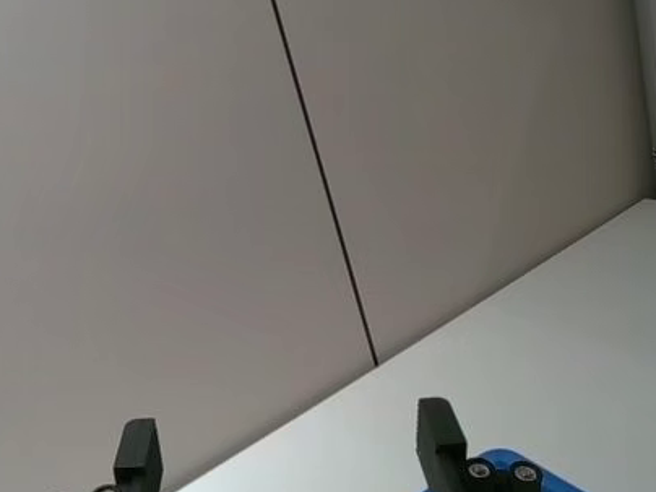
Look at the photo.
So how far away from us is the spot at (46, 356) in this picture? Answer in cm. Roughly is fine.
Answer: approx. 45 cm
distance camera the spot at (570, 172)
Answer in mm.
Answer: approx. 734 mm
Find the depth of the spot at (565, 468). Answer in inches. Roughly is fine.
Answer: approx. 18 in
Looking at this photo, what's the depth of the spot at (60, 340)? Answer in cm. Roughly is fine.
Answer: approx. 46 cm
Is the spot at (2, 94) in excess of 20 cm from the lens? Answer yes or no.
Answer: yes
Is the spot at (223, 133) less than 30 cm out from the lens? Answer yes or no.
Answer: no
